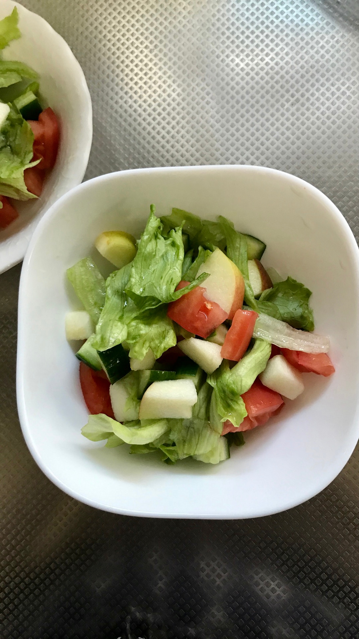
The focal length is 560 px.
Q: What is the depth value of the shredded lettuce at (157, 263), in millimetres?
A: 261 mm
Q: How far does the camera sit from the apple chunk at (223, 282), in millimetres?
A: 263 mm
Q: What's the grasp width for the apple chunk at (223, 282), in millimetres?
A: 19 mm
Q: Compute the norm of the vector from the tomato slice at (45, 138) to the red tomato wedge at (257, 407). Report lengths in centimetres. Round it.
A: 18 cm
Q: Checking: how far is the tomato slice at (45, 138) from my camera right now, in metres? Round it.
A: 0.30 m
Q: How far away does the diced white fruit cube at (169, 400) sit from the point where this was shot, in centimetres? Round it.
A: 25 cm
